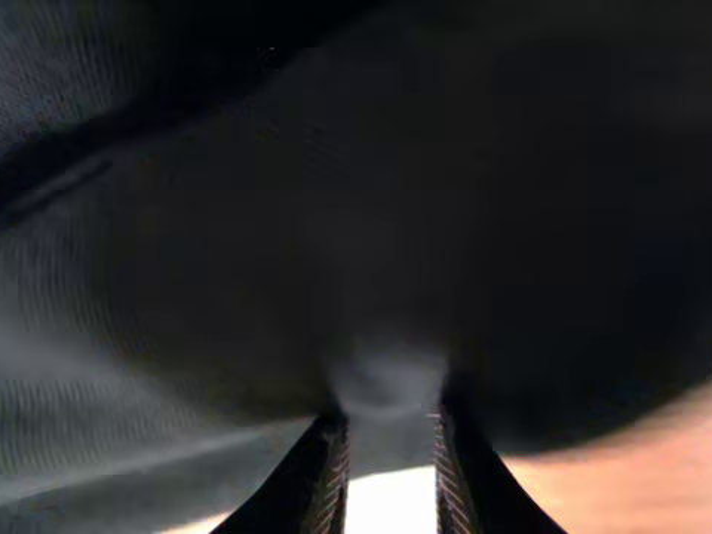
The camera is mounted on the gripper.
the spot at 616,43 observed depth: 6.1 centimetres
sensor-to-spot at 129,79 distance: 6.2 centimetres
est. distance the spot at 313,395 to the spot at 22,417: 5.1 centimetres
